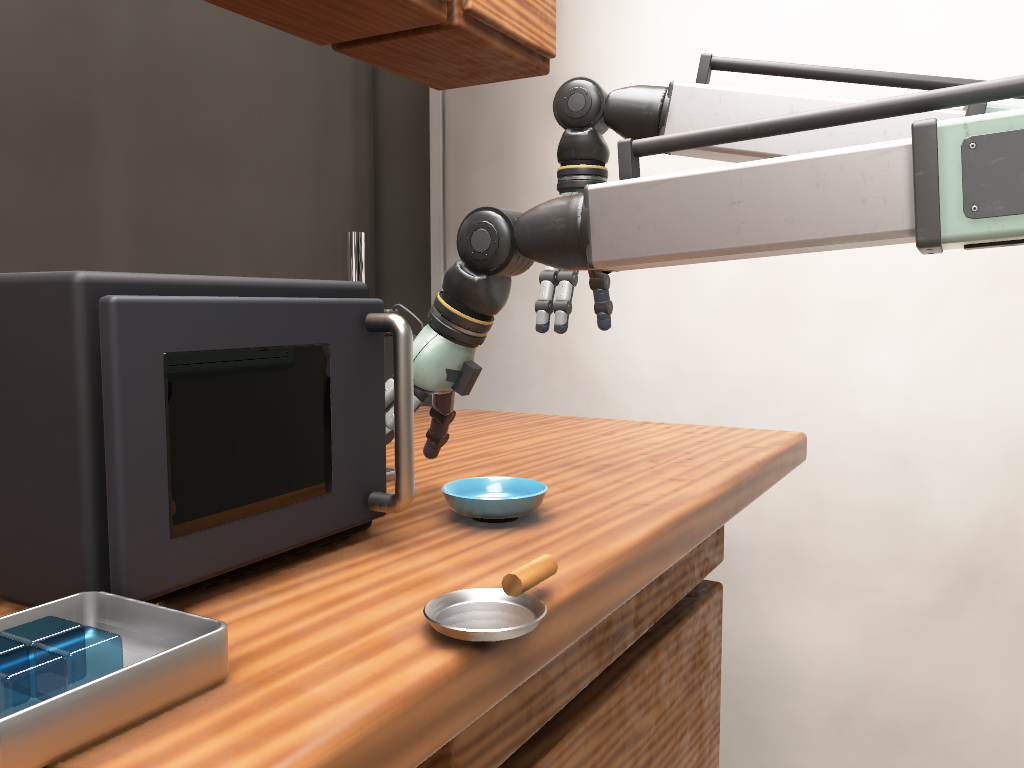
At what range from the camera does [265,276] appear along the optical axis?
206.7cm

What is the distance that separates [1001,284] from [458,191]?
4.057ft

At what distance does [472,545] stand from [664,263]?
0.284m

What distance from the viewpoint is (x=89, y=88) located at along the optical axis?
5.418 feet

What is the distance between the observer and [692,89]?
0.937 m

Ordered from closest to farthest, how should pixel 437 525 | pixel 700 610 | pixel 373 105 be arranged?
1. pixel 437 525
2. pixel 700 610
3. pixel 373 105

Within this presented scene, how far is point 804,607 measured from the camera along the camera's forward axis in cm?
186.1

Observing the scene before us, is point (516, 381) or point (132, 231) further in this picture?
point (516, 381)

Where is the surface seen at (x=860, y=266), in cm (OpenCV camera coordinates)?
(70.3, -23.7, 175.4)

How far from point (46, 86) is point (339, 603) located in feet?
4.633

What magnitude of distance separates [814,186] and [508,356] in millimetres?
1548

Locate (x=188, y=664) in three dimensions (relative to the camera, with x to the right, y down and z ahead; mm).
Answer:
(-163, 141, 437)

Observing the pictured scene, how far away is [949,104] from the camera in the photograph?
0.623 metres

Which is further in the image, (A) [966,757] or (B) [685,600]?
(A) [966,757]

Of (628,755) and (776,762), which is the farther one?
(776,762)

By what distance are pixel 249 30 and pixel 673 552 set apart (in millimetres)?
1697

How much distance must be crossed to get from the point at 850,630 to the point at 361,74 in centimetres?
182.5

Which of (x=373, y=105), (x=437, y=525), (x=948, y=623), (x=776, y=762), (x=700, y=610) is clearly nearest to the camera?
(x=437, y=525)

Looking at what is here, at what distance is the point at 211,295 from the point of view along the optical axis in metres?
0.604

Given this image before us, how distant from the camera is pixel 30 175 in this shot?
1.559 m

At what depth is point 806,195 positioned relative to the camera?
0.643 metres

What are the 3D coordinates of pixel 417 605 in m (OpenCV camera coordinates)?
(-0.063, 0.148, 0.579)

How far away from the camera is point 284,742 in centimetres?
39.7
